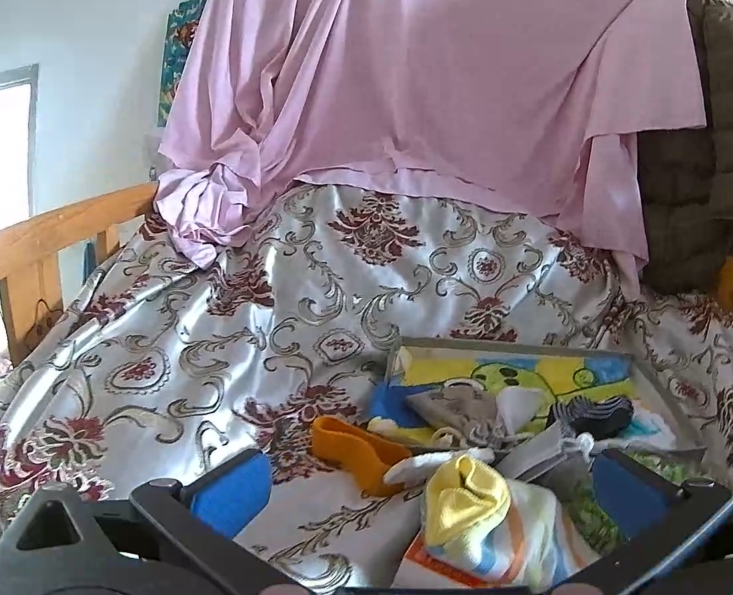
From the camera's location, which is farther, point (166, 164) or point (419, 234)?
point (166, 164)

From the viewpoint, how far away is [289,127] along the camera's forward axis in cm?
109.9

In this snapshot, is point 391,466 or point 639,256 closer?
point 391,466

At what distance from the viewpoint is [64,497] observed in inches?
3.12

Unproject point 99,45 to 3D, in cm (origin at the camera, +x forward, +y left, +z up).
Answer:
(118.1, 80.8, 74.5)

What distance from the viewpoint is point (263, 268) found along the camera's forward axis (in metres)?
0.749

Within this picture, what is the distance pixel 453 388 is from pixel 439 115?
0.769m

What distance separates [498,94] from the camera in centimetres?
110.5

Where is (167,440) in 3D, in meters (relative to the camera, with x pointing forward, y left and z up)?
(0.366, 0.162, -0.110)

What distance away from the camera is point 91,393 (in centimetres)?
39.8

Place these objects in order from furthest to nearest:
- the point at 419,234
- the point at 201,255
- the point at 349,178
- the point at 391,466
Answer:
the point at 349,178, the point at 419,234, the point at 201,255, the point at 391,466

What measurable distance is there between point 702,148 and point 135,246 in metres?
1.031

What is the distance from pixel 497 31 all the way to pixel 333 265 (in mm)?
768

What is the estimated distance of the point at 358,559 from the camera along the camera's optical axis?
0.311m

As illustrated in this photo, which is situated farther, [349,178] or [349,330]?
[349,178]

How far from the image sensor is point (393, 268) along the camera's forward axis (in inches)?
31.16

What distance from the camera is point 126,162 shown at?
1.268 meters

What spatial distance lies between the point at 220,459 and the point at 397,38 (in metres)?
1.027

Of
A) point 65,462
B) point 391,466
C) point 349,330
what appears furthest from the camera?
point 349,330

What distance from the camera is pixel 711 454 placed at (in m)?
0.440

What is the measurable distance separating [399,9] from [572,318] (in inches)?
32.70

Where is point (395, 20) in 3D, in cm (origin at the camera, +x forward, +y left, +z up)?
(106.1, -4.8, 66.3)

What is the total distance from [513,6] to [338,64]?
0.462 m
